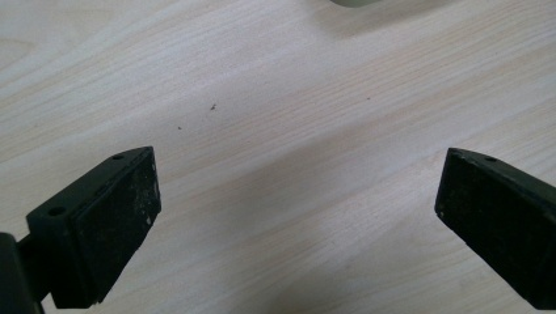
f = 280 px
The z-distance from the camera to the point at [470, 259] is 15 centimetres.
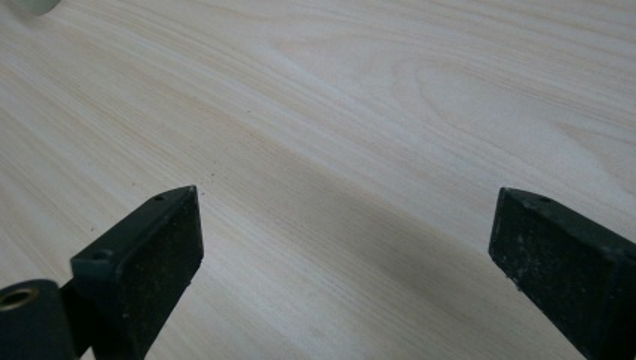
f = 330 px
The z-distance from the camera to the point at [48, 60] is 25 centimetres.
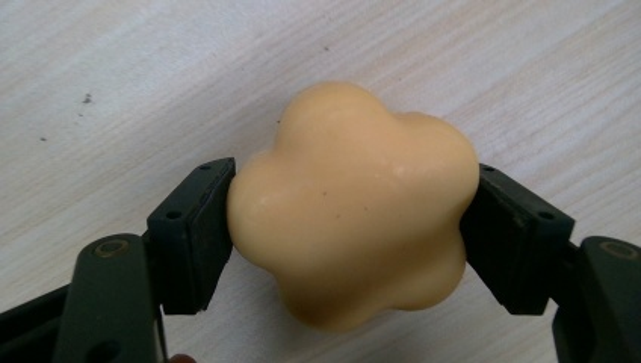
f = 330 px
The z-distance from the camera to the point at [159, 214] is 7 centimetres.
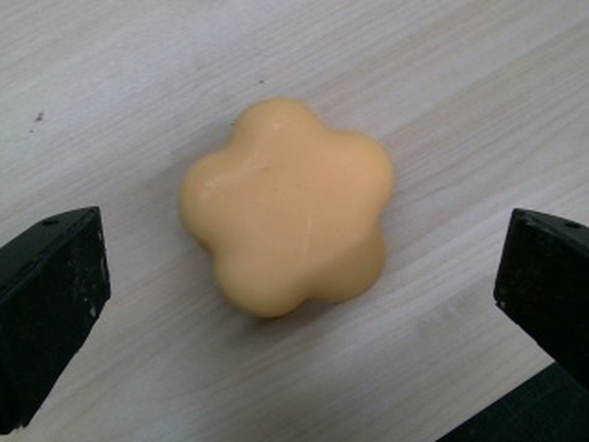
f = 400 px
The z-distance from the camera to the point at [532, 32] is 16 centimetres.
